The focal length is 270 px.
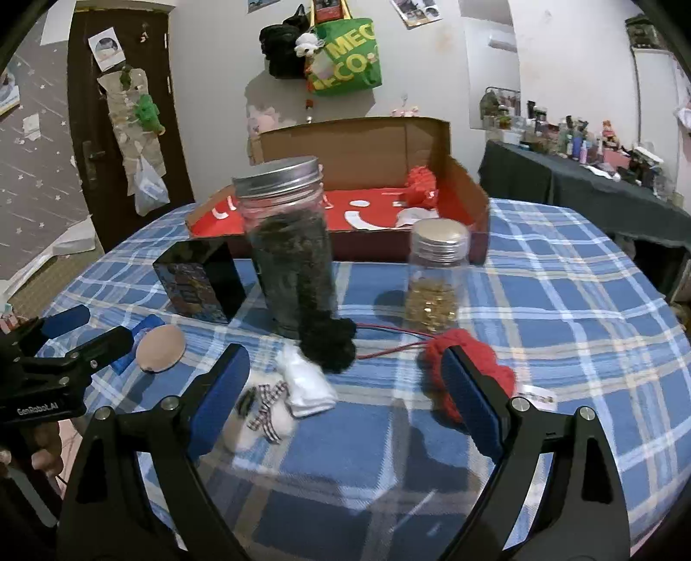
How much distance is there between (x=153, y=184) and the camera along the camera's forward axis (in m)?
1.10

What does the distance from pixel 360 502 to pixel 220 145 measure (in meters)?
1.76

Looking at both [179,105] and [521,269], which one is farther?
[179,105]

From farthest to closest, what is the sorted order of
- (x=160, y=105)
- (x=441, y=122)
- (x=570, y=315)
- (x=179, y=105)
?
(x=179, y=105) → (x=160, y=105) → (x=441, y=122) → (x=570, y=315)

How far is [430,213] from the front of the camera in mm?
354

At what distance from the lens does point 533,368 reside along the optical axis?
0.478ft

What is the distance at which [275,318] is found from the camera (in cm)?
20.0

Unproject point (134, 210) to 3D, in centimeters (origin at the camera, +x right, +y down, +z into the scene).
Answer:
(-115.2, -35.7, 110.4)

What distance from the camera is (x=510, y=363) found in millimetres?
155

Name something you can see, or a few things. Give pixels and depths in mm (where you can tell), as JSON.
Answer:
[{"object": "cluttered dark table", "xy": [584, 189]}, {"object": "red yarn ball", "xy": [481, 357], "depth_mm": 136}, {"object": "checked bow", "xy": [261, 415], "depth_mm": 135}, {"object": "white sock", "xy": [307, 380], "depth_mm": 148}, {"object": "black yarn ball", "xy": [330, 344], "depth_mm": 161}]

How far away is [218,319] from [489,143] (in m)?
1.37

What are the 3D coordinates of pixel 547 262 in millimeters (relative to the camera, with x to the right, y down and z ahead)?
(243, -15, 248)

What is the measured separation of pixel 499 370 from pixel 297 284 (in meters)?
0.14

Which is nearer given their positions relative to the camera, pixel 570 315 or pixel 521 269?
pixel 570 315

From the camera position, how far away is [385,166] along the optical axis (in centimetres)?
46.0

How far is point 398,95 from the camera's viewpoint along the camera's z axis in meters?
1.08

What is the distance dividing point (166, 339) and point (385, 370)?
0.622 feet

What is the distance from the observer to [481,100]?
0.99m
